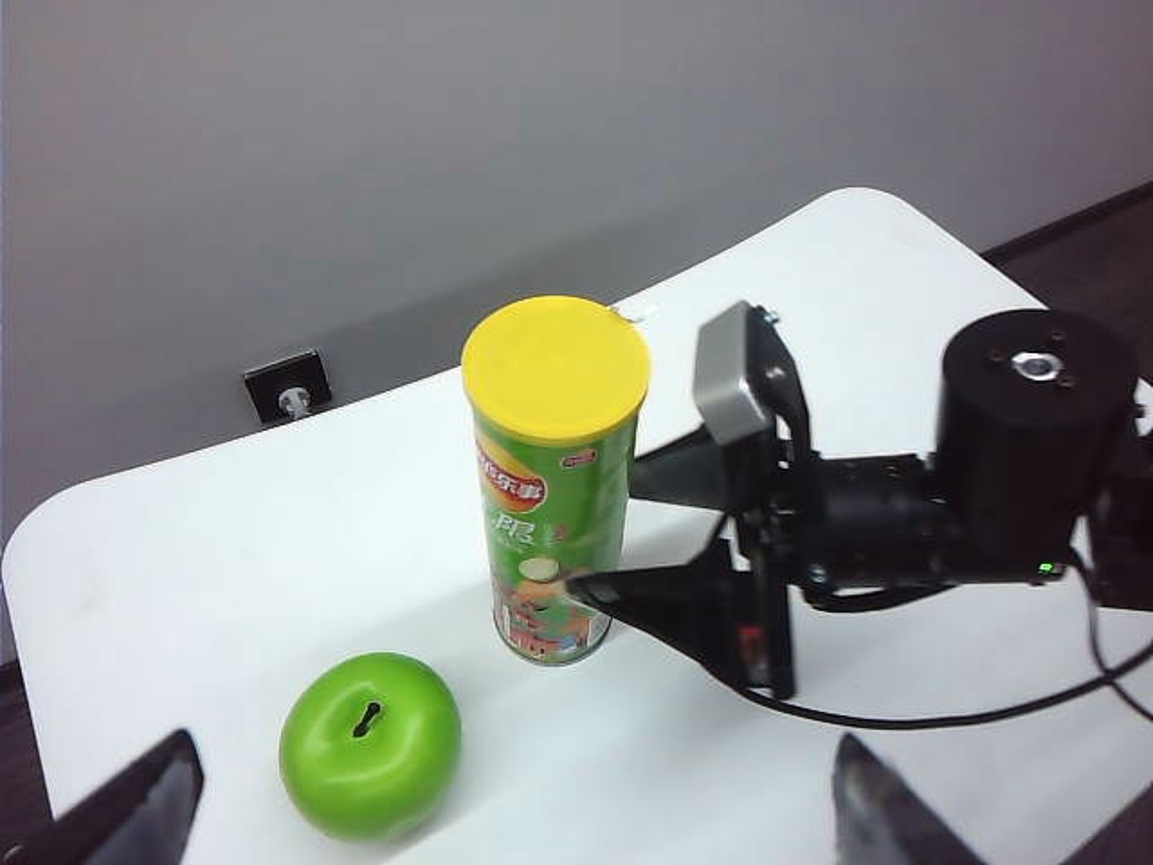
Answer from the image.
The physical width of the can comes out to 61 mm.
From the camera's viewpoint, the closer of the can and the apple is the can.
